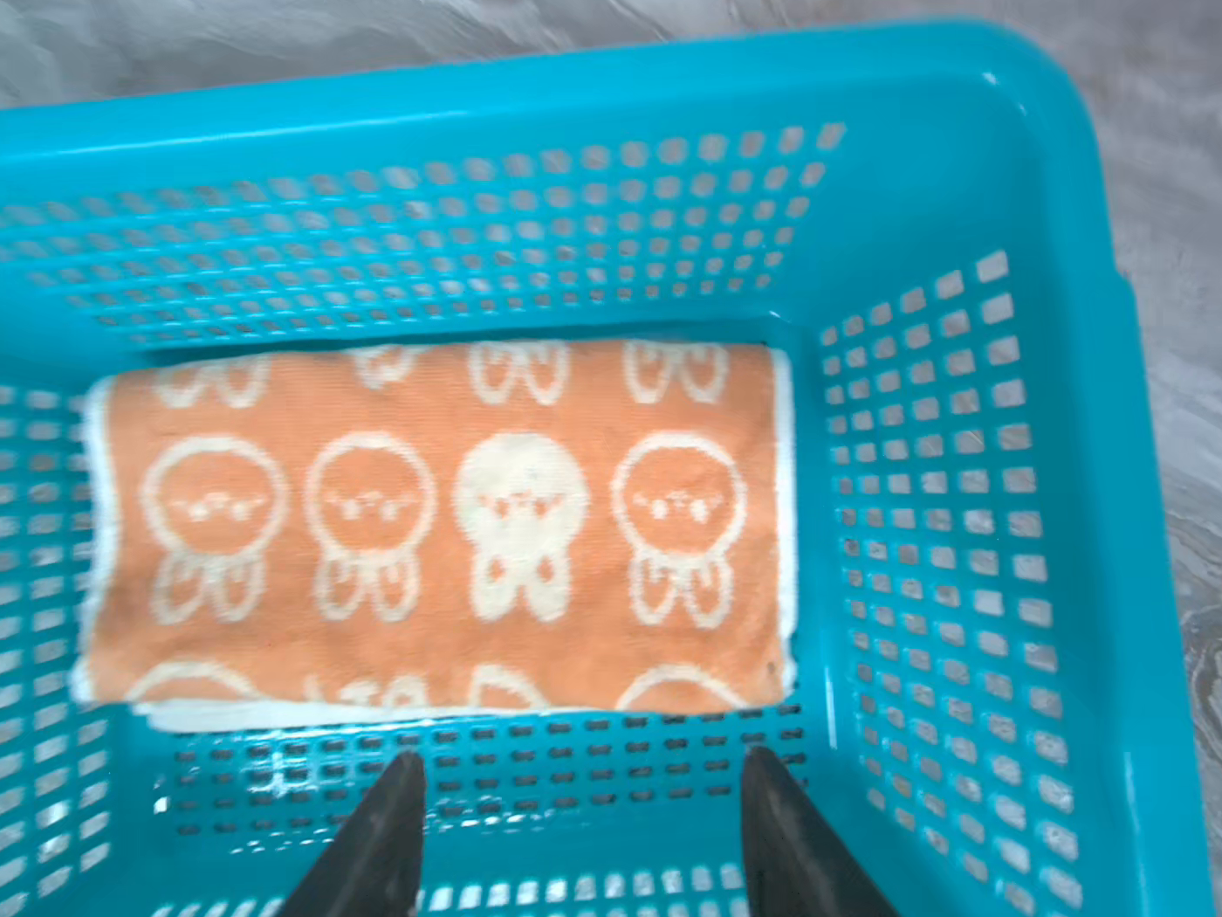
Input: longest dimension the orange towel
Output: About 25.1 centimeters
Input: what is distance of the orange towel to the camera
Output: About 22.2 centimeters
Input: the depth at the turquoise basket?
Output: About 14.2 centimeters
